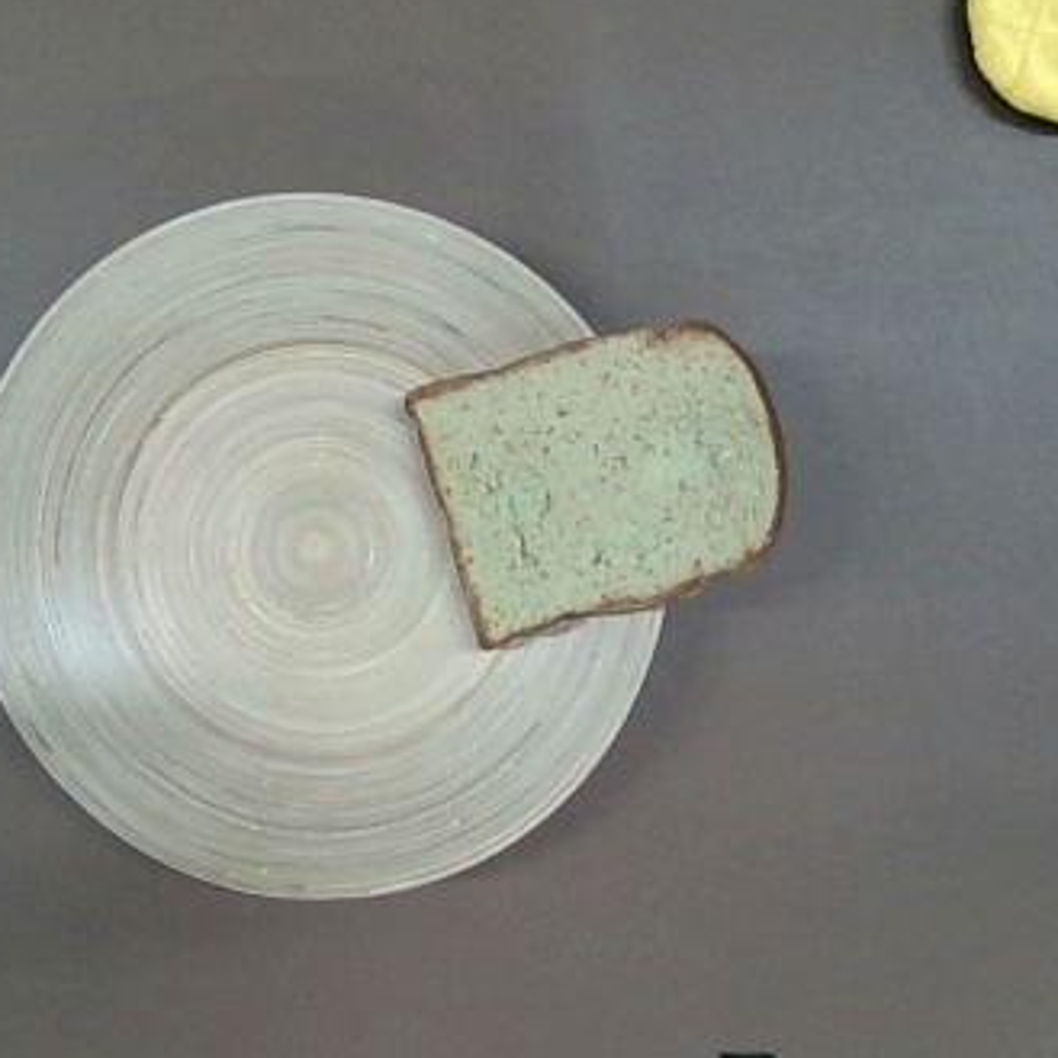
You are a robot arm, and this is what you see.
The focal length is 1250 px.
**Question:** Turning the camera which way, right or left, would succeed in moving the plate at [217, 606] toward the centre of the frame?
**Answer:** Left

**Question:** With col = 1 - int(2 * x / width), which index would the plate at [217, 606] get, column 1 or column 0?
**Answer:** Column 1

